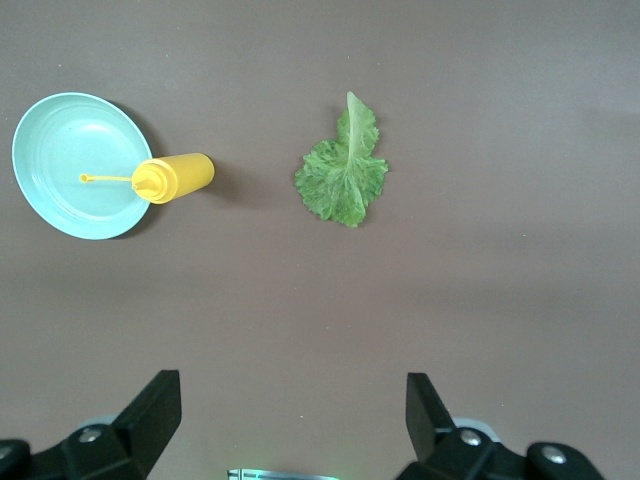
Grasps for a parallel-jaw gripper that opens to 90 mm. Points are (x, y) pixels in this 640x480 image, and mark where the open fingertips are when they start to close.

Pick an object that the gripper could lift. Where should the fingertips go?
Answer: [[153, 148], [173, 209]]

